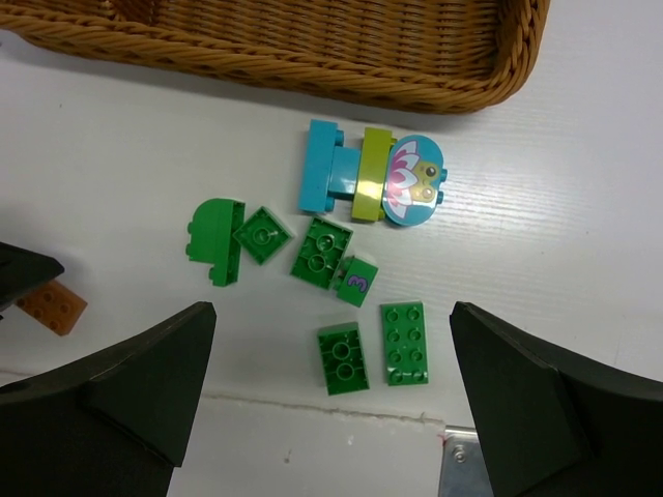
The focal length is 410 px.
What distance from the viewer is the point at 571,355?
0.093m

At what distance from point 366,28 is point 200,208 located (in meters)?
0.181

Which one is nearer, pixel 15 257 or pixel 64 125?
pixel 15 257

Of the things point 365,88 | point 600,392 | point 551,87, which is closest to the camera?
point 600,392

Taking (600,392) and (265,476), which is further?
(265,476)

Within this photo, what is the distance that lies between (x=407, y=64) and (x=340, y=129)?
75 millimetres

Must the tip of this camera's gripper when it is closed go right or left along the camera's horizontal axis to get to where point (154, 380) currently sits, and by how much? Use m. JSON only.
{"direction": "left", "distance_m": 0.043}

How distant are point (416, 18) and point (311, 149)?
0.424 ft

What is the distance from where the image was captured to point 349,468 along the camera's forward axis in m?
0.320

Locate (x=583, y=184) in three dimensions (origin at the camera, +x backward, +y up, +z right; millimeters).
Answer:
(-308, 52, 187)

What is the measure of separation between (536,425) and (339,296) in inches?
8.11

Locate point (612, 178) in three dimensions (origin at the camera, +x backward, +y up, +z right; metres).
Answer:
(-0.307, 0.057, 0.208)

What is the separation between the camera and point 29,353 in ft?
1.089

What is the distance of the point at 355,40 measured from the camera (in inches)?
11.98

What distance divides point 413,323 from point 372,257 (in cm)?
5.9

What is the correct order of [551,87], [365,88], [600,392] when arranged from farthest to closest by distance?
1. [551,87]
2. [365,88]
3. [600,392]

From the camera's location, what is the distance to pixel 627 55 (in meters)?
0.301

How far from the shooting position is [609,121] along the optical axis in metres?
0.304

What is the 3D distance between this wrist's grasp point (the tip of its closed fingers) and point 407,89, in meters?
0.166

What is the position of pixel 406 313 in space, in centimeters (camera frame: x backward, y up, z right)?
(-30.9, -4.5, 5.1)

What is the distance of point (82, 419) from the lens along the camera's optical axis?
7.3 cm

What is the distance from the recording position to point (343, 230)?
30.2cm

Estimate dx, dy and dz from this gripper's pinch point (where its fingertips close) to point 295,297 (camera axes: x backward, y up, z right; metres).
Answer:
(-0.172, -0.013, -0.031)

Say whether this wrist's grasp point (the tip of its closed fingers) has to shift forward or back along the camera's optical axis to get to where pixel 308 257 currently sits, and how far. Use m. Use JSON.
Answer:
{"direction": "forward", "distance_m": 0.155}

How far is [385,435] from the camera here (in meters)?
0.318

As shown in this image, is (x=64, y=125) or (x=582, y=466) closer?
(x=582, y=466)

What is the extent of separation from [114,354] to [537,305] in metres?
0.301
